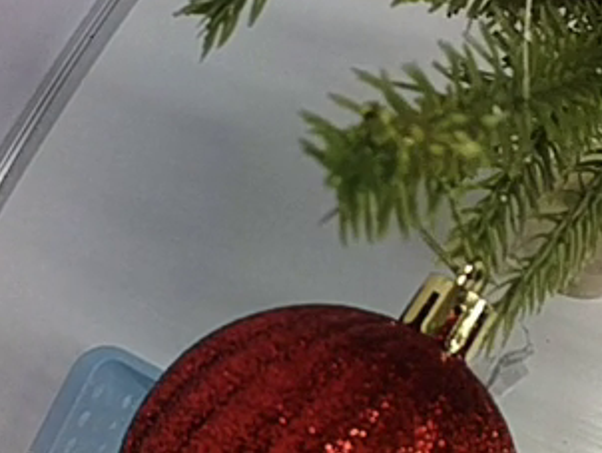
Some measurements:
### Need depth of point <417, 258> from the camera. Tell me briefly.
0.377 m or so.

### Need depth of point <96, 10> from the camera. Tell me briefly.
0.498 m or so.

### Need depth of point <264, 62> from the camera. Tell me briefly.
0.444 m or so.

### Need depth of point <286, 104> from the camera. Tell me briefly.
0.429 m or so.

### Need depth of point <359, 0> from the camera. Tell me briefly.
0.451 m or so.

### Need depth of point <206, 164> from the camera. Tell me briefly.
0.423 m or so.

